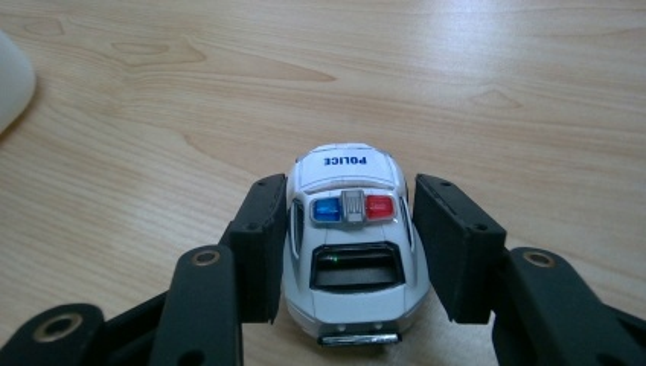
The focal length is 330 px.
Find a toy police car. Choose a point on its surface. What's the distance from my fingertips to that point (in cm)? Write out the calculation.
Where the fingertips would meet: at (348, 202), depth ~ 11.2 cm
Toy police car: at (349, 235), depth ~ 8.4 cm
Forward = object depth - fingertip depth = 8.4 - 11.2 = -2.8 cm
Right of the fingertips ~ -0.2 cm
Down from the fingertips ~ 0.7 cm
Distance = sqrt(forward**2 + right**2 + down**2) = sqrt((-2.8)**2 + (-0.2)**2 + 0.7**2) = 2.9 cm
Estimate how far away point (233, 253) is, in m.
0.069
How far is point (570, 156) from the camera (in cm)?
13.0
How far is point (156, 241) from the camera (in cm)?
12.6
